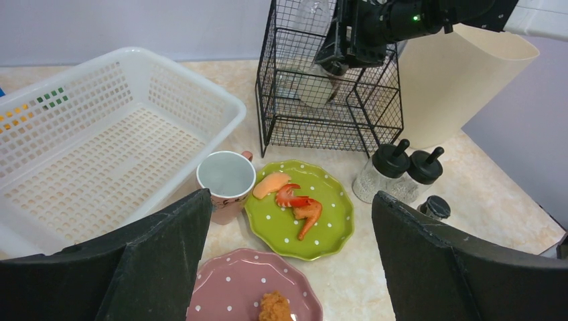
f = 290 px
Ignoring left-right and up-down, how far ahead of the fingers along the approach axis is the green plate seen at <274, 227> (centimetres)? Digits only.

14.1

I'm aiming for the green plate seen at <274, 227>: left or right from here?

left

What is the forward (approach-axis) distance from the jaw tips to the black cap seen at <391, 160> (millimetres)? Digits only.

236

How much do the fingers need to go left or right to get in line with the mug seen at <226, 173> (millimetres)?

97 to the left

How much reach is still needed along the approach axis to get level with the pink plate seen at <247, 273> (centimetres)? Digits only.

6.1

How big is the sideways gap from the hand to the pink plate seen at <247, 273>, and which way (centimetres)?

5.9 to the left

